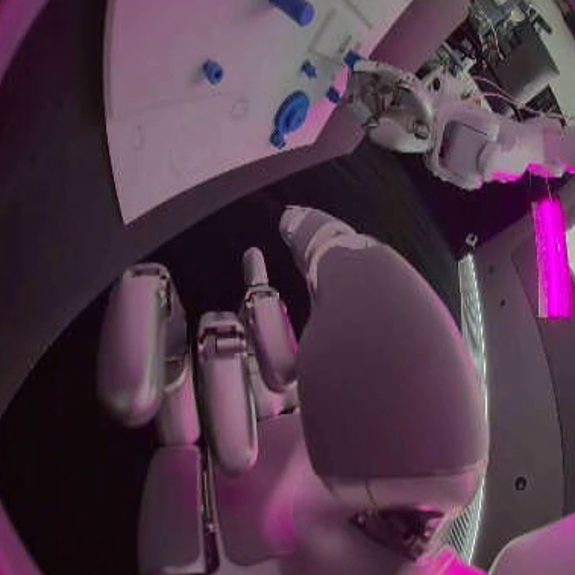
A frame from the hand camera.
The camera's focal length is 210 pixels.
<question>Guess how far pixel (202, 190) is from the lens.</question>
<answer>approx. 0.28 m</answer>
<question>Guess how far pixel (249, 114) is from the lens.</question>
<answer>approx. 0.22 m</answer>
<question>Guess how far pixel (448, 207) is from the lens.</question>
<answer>approx. 2.22 m</answer>
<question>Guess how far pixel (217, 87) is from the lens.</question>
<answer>approx. 0.15 m</answer>
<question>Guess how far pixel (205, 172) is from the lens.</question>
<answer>approx. 0.24 m</answer>
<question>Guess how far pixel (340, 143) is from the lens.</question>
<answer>approx. 0.58 m</answer>
